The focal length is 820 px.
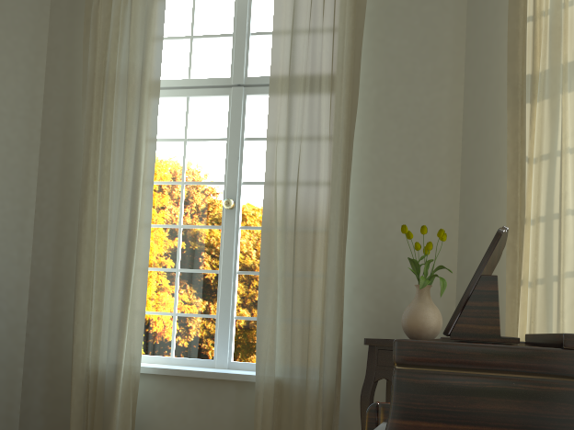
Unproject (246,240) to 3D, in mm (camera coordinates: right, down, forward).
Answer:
(-258, 163, 5233)

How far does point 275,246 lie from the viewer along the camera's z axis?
4.68 metres

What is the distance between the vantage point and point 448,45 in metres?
4.78

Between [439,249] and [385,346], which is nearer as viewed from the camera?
[385,346]

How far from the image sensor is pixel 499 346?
141 centimetres

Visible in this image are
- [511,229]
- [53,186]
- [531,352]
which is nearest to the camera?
[531,352]

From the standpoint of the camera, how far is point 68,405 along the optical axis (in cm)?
502

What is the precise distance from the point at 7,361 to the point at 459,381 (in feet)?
14.0

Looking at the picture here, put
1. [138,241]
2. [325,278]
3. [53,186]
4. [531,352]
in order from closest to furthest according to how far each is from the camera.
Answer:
[531,352] < [325,278] < [138,241] < [53,186]

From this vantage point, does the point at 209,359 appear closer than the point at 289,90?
No

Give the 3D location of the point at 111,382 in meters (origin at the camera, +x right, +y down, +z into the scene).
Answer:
(-1.03, 0.98, 4.69)

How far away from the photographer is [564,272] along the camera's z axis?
3.78 meters

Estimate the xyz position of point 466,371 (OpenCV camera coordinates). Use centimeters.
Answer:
(31, 27, 142)

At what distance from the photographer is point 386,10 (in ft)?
16.1

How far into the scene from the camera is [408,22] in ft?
15.9

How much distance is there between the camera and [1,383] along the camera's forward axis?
5.05 meters

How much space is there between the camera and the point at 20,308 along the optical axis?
516 centimetres

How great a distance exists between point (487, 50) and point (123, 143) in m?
2.18

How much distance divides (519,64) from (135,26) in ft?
7.61

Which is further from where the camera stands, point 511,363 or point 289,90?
point 289,90

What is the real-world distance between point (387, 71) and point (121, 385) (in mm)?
2413

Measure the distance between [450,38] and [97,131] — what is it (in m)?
2.17

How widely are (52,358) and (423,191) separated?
2.53 m
